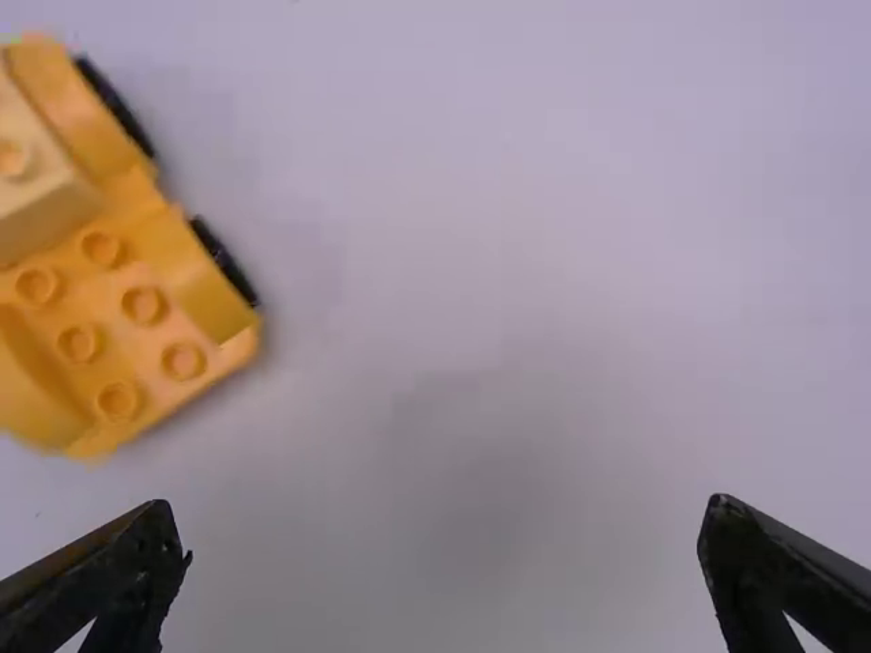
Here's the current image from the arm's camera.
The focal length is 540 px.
(1) I need to line up with the paler yellow block at (29, 177). How far sideways? A rough figure will do.
Solution: left 8 cm
(2) Vertically, in the gripper's view, how far is the paler yellow block at (29, 177) from the jaws' center line? A rough figure will do.
Solution: up 5 cm
(3) How deep is the paler yellow block at (29, 177) relative to the fingertips, in the gripper's pointing direction? A rough figure will do.
Solution: approximately 4 cm
